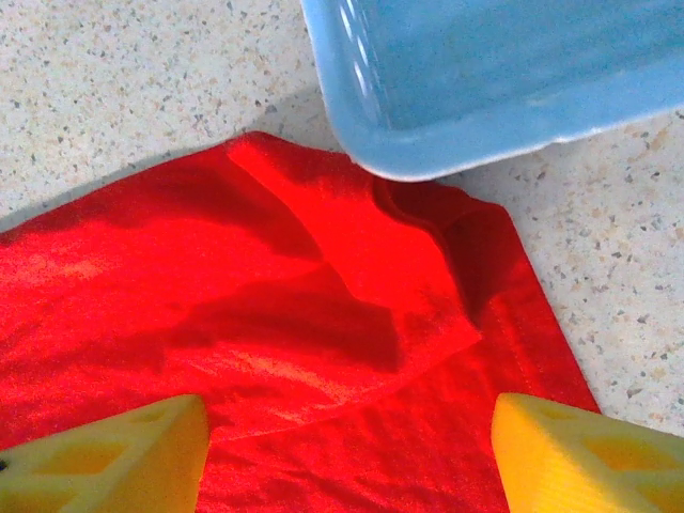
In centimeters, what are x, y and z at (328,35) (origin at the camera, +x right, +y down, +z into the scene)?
(-0.3, -4.8, 8.8)

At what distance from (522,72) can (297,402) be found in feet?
0.497

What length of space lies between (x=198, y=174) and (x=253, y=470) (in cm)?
13.0

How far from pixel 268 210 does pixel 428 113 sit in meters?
0.073

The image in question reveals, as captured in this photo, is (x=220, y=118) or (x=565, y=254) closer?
(x=565, y=254)

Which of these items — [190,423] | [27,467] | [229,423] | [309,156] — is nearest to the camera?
[27,467]

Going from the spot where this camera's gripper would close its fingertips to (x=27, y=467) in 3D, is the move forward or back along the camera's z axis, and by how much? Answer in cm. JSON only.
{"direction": "back", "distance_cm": 3.0}

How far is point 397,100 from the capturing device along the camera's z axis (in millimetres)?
167

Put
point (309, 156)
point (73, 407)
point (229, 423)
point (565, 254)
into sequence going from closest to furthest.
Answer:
point (309, 156)
point (565, 254)
point (229, 423)
point (73, 407)

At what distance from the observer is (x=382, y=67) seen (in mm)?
168

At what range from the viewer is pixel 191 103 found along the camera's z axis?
0.631 ft

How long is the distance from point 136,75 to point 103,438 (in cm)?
18.6

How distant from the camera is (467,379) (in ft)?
0.516

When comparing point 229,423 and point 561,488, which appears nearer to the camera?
point 561,488

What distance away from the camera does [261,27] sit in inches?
7.20

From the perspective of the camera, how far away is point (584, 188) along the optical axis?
14.9 centimetres

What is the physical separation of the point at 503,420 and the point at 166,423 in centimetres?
6.7

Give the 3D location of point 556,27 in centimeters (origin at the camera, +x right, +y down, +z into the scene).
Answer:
(7.7, -8.5, 15.0)

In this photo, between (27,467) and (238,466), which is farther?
(238,466)

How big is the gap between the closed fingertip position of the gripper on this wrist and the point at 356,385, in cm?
5.1

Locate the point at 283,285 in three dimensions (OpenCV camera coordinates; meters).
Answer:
(-0.024, 0.010, 0.165)

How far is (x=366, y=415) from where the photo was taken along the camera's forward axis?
0.552 ft

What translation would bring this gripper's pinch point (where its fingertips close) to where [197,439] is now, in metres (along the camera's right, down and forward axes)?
(-0.032, 0.003, -0.005)

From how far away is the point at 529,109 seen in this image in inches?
3.02

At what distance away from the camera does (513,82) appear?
15.4 cm

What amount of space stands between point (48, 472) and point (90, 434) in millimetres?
10

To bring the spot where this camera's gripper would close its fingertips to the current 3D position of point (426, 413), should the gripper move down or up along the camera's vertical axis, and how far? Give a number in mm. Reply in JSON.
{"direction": "down", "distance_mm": 24}
